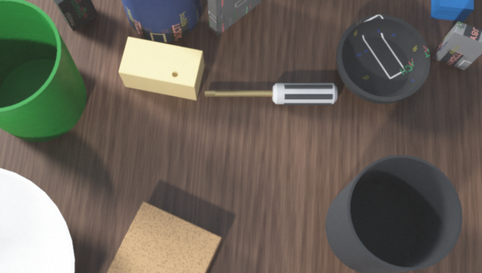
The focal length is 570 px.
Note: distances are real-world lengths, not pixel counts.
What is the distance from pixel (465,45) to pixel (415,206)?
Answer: 6 inches
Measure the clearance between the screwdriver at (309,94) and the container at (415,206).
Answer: 3 inches
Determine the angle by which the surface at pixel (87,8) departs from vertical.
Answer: 0 degrees
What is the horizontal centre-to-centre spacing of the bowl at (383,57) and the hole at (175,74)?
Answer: 8 inches
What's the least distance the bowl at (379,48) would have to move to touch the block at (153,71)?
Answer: 5 inches
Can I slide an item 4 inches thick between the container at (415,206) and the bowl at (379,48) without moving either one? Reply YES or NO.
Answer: NO
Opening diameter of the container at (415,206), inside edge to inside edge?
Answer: 3 inches
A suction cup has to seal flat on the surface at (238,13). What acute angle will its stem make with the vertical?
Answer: 90 degrees
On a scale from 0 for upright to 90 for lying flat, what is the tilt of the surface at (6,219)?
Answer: 54 degrees
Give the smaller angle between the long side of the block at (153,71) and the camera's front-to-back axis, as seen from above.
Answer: 83 degrees
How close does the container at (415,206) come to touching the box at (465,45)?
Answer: 5 inches
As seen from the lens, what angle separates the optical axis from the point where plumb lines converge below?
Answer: 16 degrees
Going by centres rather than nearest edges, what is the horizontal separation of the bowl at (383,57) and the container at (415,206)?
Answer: 6 inches
